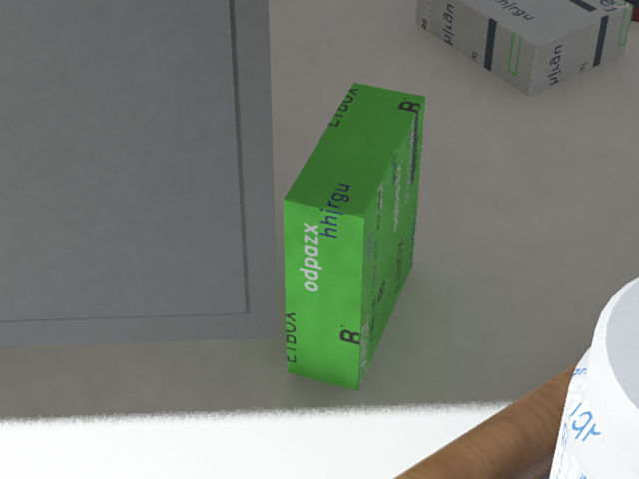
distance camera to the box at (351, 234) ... 37.2 centimetres
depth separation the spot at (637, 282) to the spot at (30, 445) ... 15.5 centimetres
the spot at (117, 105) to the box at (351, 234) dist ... 11.6 centimetres
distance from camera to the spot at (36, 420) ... 41.0 centimetres
